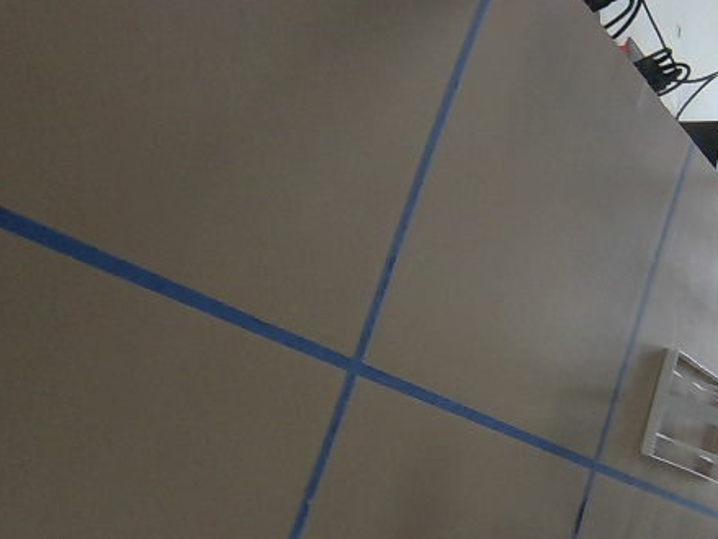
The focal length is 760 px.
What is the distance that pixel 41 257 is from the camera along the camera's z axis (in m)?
0.413

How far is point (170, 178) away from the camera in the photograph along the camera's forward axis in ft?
1.499

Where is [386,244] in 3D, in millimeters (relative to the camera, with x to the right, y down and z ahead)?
(21, -19, 583)

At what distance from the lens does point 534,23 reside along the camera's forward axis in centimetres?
66.9

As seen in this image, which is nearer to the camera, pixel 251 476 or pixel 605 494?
pixel 251 476

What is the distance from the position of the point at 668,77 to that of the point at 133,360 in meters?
0.756

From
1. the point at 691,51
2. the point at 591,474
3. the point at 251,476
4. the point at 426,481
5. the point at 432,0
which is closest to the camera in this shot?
the point at 251,476

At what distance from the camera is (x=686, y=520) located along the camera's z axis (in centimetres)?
101.9

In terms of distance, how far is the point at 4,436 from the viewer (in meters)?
0.412

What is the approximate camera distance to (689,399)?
894mm

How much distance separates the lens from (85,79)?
41.6 cm

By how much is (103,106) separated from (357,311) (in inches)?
9.37

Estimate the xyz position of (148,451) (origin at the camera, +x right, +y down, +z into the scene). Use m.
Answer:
(-0.129, 0.112, 0.471)

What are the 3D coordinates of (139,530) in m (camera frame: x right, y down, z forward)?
(-0.135, 0.161, 0.474)

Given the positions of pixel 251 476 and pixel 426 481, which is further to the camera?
pixel 426 481

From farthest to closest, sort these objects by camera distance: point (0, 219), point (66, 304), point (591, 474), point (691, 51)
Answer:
point (691, 51), point (591, 474), point (66, 304), point (0, 219)

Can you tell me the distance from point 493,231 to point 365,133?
0.174 m

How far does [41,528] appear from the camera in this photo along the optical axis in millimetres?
432

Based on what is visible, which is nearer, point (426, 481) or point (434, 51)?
point (434, 51)

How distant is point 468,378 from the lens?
26.44 inches

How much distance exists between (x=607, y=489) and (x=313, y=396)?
469mm

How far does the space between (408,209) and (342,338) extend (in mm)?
114

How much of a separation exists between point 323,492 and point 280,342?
127 millimetres
